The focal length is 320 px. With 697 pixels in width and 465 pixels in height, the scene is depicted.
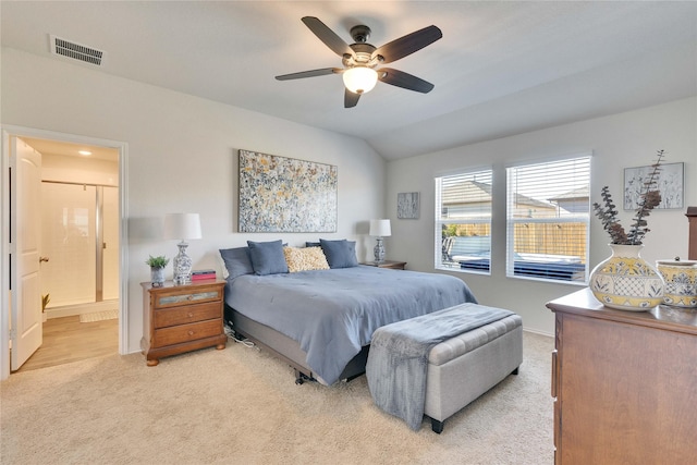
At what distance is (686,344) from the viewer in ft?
2.93

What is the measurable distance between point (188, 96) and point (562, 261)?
4648 mm

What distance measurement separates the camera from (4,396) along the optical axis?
235cm

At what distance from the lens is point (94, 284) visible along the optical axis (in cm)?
482

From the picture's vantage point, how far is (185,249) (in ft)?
11.1

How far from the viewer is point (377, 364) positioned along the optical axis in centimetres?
221

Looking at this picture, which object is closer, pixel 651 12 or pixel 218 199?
pixel 651 12

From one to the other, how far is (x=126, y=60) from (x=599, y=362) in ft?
12.5

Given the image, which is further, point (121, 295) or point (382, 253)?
point (382, 253)

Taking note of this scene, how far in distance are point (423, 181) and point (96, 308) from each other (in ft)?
17.3

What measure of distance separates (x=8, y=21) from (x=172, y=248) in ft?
7.01

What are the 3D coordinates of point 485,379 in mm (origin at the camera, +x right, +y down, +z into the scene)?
(954, 1027, 2268)

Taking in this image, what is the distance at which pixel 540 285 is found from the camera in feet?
12.8

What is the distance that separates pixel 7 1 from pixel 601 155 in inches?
203

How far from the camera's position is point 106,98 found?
313 centimetres

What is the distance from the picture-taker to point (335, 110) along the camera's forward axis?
4.04 metres

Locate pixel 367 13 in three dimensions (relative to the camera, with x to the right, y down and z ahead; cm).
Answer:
(13, -149, 221)

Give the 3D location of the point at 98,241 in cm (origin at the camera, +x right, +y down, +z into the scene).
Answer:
(-375, 13, 488)

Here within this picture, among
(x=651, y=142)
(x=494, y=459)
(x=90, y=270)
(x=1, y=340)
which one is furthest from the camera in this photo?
(x=90, y=270)

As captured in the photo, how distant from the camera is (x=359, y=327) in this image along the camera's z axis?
7.84 ft

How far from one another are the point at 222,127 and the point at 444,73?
2.54 meters

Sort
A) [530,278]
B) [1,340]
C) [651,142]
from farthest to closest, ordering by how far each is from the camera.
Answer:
[530,278]
[651,142]
[1,340]

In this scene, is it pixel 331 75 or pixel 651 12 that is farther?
pixel 331 75
